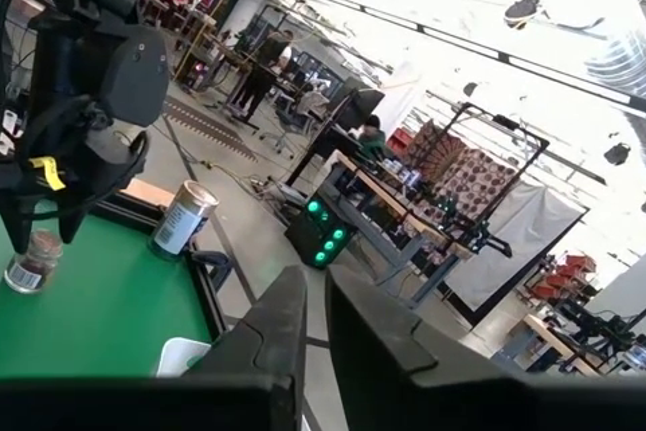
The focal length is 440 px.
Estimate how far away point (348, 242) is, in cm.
374.6
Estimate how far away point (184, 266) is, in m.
0.670
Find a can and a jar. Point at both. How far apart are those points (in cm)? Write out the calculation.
Can: pixel (188, 214), depth: about 62.4 cm
Jar: pixel (30, 270), depth: about 43.2 cm
Gap in the image plane: about 13.7 cm
Depth gap = 62.4 - 43.2 = 19.2 cm
Total distance = sqrt(gap in the image plane^2 + depth gap^2) = sqrt(13.7^2 + 19.2^2) = 23.6 cm
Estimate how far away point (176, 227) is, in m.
0.631
